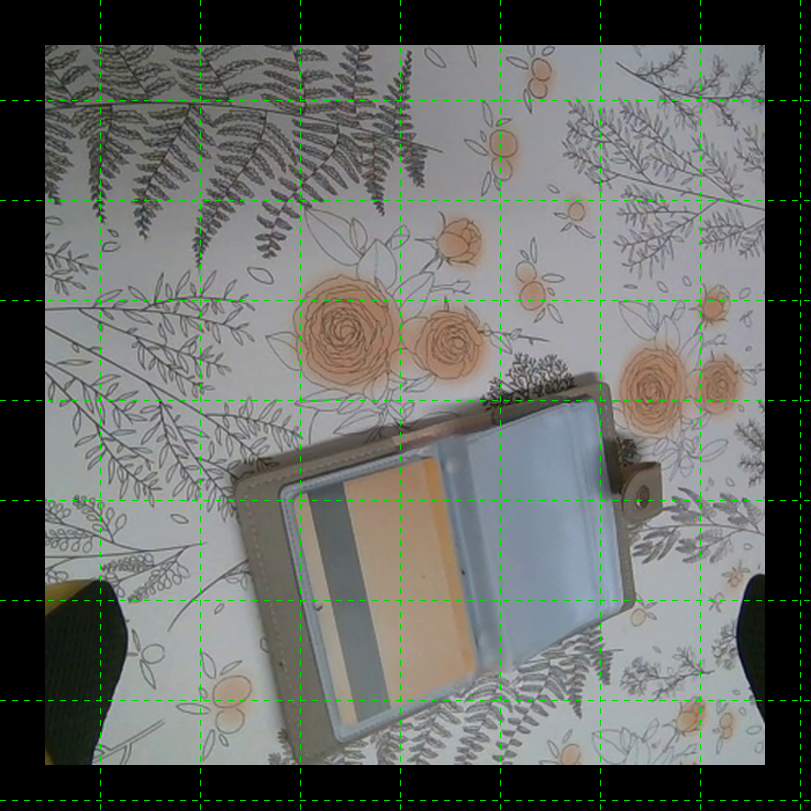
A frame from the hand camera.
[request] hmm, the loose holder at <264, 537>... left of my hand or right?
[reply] Left.
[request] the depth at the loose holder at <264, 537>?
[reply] 21.1 centimetres.
